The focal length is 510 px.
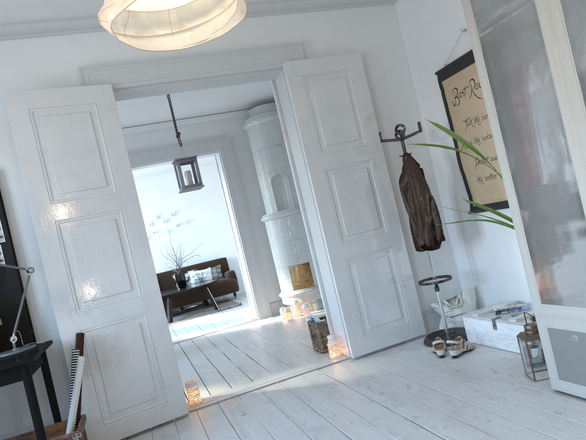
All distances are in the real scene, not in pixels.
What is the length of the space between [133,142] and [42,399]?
12.9 feet

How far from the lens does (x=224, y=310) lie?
859cm

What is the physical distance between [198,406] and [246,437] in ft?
2.84

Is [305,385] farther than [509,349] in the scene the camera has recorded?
Yes

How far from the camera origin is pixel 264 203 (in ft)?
22.0

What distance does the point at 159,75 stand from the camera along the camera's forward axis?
3.63 meters

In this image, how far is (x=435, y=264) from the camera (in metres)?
4.26

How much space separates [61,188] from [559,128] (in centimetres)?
400

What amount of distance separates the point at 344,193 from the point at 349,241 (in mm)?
377

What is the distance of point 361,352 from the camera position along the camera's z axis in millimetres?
3907

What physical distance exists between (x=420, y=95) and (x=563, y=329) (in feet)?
8.05

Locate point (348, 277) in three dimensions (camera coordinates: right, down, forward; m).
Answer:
(0.43, 0.37, 3.92)

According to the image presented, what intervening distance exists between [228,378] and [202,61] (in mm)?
2533

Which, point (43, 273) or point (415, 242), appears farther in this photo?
point (415, 242)

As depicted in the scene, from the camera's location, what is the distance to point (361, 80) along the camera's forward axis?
407cm

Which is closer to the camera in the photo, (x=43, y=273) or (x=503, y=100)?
(x=43, y=273)

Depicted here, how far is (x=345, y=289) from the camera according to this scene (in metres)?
3.90

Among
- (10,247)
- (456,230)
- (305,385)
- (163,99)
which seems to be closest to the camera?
(10,247)

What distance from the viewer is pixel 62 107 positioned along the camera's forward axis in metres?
3.34

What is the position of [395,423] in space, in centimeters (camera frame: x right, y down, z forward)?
(53, 99, 260)

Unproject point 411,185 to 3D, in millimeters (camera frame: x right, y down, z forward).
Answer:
(877, -326, 3766)

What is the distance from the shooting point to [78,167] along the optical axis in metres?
3.34

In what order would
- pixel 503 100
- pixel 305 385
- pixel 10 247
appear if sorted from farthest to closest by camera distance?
pixel 503 100 → pixel 305 385 → pixel 10 247
